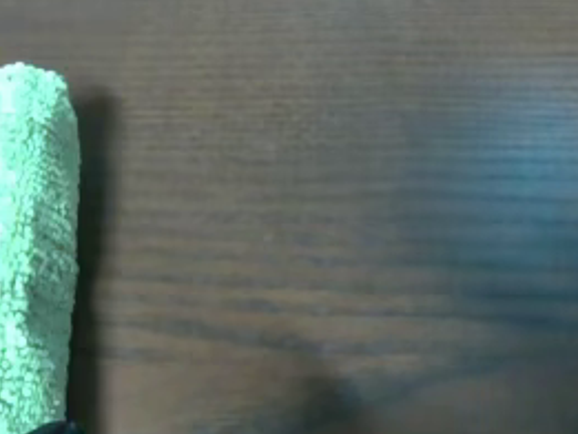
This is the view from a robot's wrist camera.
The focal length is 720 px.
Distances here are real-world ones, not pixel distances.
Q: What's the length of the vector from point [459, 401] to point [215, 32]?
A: 14.7 centimeters.
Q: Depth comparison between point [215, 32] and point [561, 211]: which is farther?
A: Point [215, 32].
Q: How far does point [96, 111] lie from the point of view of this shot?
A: 24.0 centimeters.
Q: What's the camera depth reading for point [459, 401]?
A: 17.6 centimeters.
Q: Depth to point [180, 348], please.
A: 19.7 centimeters.
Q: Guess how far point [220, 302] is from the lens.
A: 20.1 centimeters.
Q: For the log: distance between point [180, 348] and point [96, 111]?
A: 8.7 centimeters.
